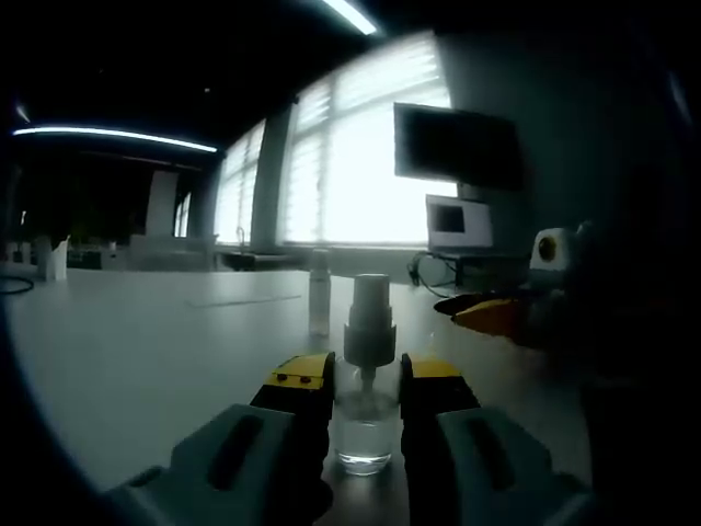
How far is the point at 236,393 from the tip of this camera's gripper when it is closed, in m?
0.122

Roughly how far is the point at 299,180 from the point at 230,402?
7.319ft

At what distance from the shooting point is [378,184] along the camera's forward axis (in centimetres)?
158.7

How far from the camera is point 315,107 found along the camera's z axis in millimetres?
2089

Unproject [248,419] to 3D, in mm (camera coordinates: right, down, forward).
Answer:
(-32, 48, 50)

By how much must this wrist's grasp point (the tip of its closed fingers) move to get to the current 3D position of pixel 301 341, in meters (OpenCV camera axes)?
(-0.073, 0.069, 0.172)

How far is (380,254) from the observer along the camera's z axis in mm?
1556

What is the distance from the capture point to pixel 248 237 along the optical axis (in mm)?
2780

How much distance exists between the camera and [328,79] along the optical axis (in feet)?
6.582

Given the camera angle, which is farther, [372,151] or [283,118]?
[283,118]

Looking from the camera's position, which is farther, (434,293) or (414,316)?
(434,293)

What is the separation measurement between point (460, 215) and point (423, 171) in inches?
10.00

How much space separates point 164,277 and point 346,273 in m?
1.252

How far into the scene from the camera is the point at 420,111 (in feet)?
2.886

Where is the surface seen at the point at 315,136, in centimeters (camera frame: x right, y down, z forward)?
(-40.4, -114.5, 204.7)

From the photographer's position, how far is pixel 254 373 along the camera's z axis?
191 millimetres

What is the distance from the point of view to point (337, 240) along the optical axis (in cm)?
180.7

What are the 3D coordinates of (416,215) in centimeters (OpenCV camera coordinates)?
(36.9, -23.9, 140.2)

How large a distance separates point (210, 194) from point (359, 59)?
368.3 centimetres

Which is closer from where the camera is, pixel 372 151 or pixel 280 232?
pixel 372 151

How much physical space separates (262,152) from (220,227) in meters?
1.581

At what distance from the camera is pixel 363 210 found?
1.667 meters

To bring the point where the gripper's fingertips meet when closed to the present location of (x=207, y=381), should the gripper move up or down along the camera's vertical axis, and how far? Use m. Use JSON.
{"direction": "down", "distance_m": 0.066}

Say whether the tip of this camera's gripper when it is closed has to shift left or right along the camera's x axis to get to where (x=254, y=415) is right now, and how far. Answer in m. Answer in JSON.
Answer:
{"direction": "left", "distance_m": 0.028}

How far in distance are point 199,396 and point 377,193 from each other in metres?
1.579

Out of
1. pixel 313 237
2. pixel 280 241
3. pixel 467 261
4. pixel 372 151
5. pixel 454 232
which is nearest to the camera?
pixel 467 261

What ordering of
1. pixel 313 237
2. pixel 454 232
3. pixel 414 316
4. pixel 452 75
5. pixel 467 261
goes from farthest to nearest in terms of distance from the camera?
pixel 313 237 → pixel 452 75 → pixel 454 232 → pixel 467 261 → pixel 414 316
